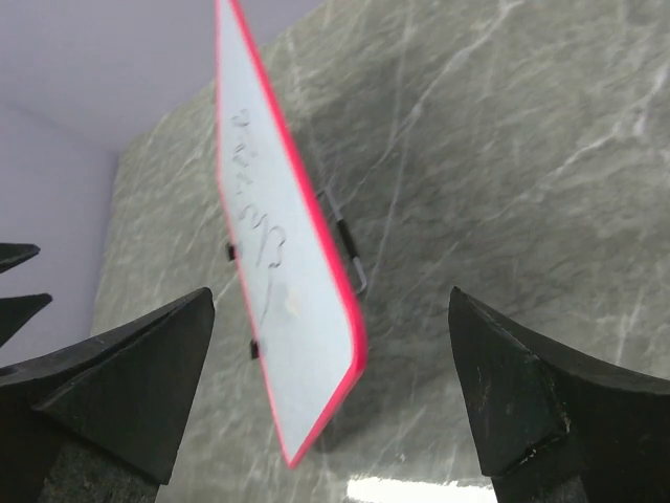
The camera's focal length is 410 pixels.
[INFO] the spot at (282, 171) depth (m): 0.274
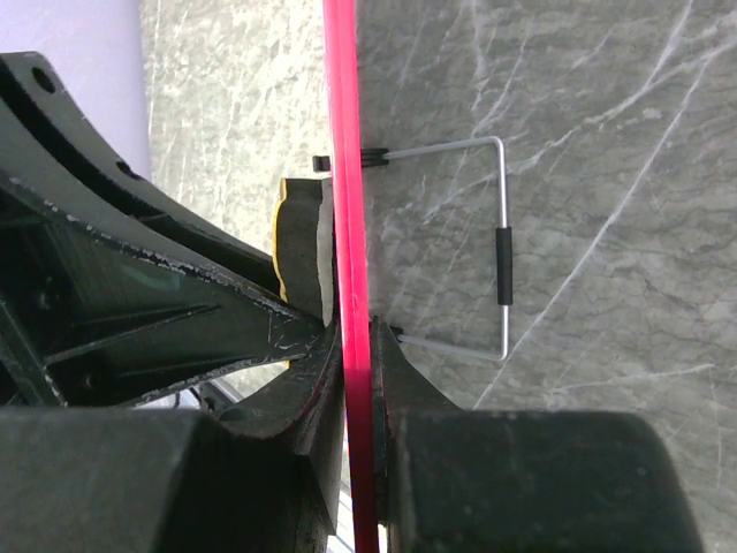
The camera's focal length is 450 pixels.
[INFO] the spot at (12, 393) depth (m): 0.124
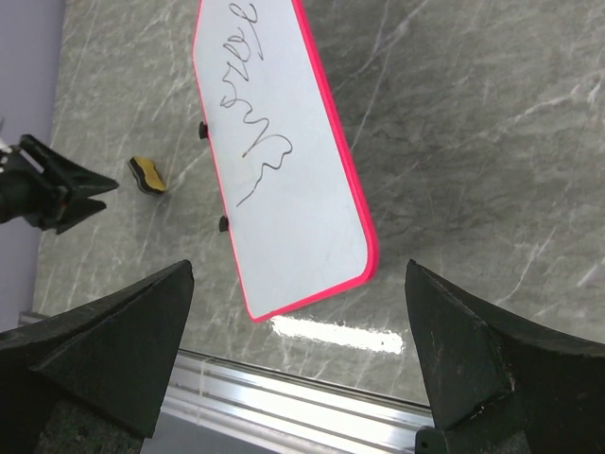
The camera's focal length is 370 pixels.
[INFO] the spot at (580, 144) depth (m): 0.354
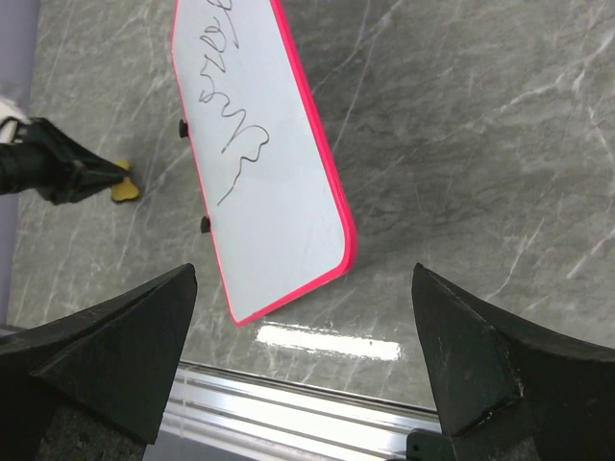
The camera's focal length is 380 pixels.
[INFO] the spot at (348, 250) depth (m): 0.216
